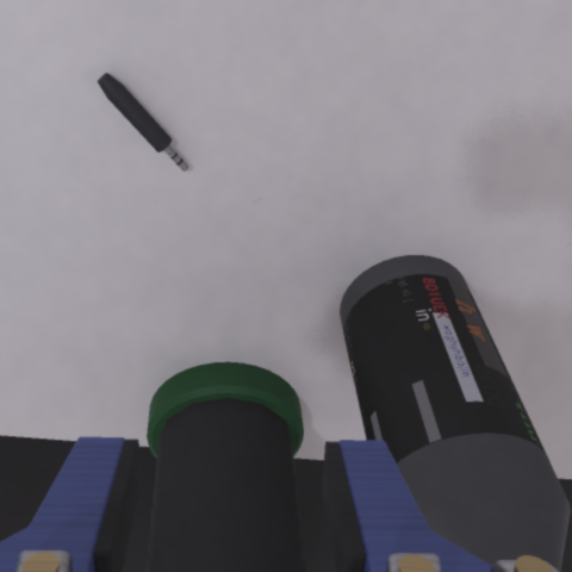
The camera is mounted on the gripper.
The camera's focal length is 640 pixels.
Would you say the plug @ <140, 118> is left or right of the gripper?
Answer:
Left.
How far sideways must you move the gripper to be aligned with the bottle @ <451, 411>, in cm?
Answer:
8 cm to the right.
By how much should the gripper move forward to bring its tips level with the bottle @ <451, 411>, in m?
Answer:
Around 0.11 m.
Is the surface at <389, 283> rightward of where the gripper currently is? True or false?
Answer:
True.
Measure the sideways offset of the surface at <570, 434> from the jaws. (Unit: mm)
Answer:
210 mm to the right.
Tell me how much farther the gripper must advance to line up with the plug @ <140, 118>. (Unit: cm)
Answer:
Around 16 cm.
